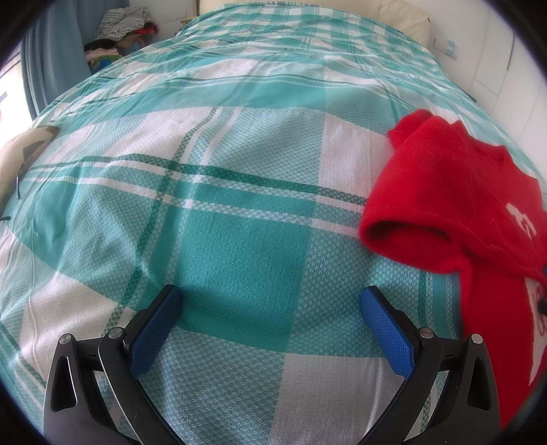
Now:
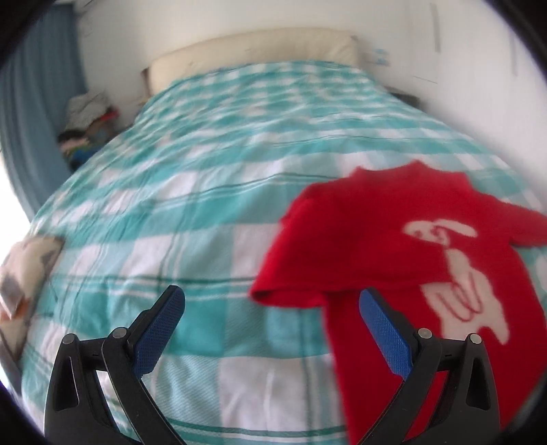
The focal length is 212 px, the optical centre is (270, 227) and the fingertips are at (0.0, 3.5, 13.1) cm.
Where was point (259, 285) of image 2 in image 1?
[385, 209]
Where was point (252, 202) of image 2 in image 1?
[347, 97]
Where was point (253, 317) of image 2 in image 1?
[353, 277]
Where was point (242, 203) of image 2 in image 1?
[332, 95]
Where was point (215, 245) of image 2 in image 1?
[290, 129]
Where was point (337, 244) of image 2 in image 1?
[470, 188]
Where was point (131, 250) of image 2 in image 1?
[137, 125]
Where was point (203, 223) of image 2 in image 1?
[268, 102]
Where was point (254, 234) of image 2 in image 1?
[351, 134]
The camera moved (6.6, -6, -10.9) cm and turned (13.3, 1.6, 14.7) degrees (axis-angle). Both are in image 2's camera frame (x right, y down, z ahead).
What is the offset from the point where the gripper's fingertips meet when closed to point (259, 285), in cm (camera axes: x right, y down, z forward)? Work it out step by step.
Match in image 1: (385, 209)
Lens distortion: large, but it has little effect on this depth
With the camera's turn undone = (385, 209) rotated by (-13.3, -1.6, -14.7) degrees = (375, 230)
Parallax in x = 375 - 259 = 116 px
Pixels from centre = 375 - 270 = 105 px
Depth = (focal length × move right - pixels from centre × move ahead) / parallax = (212 × 6.6 - 105 × (-10.9)) / 116 = (1399.2 - (-1144.5)) / 116 = 2543.7 / 116 = 21.9 cm
Right of the camera = (x - centre x) × depth / focal length = (259 - 270) × 21.9 / 212 = -1.1 cm
Down from the camera = (y - centre y) × depth / focal length = (285 - 227) × 21.9 / 212 = 6.0 cm
Offset = (right, down, depth) - fingertips = (-1.1, 6.0, 21.9) - (0.0, 3.5, 13.1) = (-1.1, 2.5, 8.8) cm
Between the fingers? no
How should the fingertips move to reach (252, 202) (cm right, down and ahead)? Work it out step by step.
Match in image 1: (347, 97)
Lens distortion: too large to triangulate
Depth by eye ≈ 30.3 cm
Right of the camera = (x - centre x) × depth / focal length = (252 - 270) × 30.3 / 212 = -2.6 cm
Down from the camera = (y - centre y) × depth / focal length = (202 - 227) × 30.3 / 212 = -3.6 cm
Offset = (right, down, depth) - fingertips = (-2.6, -3.6, 30.3) - (0.0, 3.5, 13.1) = (-2.6, -7.1, 17.2) cm
Between the fingers? no
